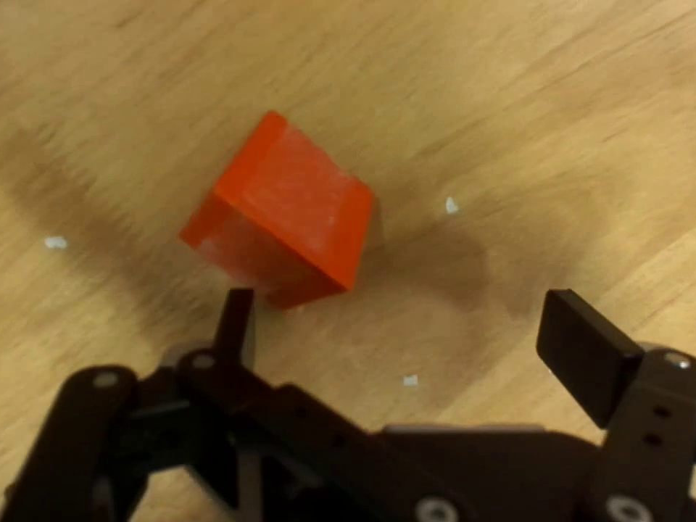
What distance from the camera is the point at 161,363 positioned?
0.162 meters

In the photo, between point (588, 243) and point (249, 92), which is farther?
point (588, 243)

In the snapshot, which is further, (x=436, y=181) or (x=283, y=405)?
(x=436, y=181)

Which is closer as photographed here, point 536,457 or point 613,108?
point 536,457

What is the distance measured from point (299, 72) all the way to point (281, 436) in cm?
10.5

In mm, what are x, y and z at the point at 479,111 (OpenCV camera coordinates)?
(39, -45, 163)

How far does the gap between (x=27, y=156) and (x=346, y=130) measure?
90 mm

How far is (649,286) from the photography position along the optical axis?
187 mm

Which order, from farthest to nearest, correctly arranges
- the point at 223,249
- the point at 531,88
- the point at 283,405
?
the point at 531,88 → the point at 223,249 → the point at 283,405

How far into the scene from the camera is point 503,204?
0.561 ft

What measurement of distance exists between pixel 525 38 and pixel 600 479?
0.418ft

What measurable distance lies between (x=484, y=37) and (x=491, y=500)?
0.127m

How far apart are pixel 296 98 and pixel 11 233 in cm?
9.1

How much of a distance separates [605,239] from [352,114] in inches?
3.65

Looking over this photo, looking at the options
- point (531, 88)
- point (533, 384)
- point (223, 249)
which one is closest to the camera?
point (223, 249)

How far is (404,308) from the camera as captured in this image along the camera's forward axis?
174mm

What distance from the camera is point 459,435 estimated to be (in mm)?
97

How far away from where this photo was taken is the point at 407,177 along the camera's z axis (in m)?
0.164

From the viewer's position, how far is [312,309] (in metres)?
0.169

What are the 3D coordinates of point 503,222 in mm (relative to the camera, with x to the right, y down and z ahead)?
(49, -12, 173)

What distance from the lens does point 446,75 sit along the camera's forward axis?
0.158 metres

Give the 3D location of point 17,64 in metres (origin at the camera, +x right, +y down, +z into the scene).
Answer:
(-0.089, -0.053, 0.137)

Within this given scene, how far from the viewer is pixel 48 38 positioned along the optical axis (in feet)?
0.450
